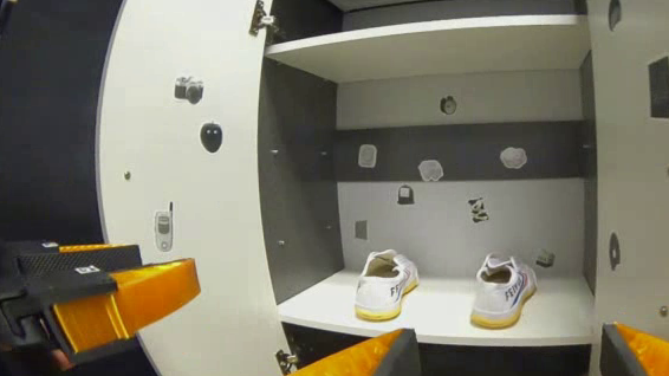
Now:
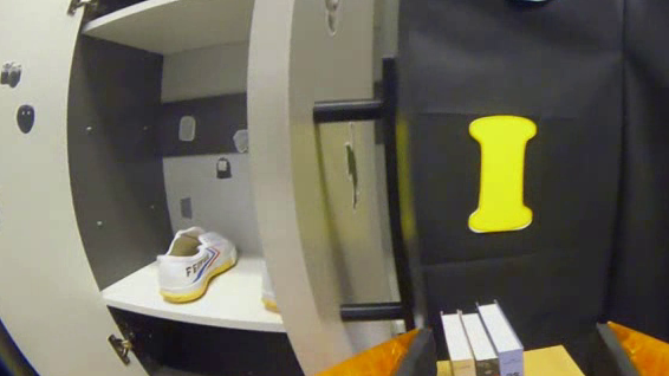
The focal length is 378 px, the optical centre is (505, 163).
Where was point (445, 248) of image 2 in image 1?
hidden
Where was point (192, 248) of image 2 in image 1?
[385, 270]
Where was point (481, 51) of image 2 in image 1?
hidden
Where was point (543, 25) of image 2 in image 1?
out of view
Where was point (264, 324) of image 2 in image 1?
[477, 341]
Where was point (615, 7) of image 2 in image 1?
out of view
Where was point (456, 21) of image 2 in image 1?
hidden
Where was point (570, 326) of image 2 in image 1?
out of view
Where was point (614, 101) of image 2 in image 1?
out of view
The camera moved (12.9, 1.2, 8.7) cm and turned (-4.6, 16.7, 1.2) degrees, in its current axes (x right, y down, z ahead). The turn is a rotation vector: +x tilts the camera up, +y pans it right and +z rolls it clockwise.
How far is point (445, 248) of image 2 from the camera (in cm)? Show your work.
Match in image 1: hidden, so can't triangulate
Depth ≈ 96.6 cm
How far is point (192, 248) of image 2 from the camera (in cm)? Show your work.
Match in image 1: (385, 270)
Lens distortion: too large to triangulate
Depth ≈ 40.3 cm
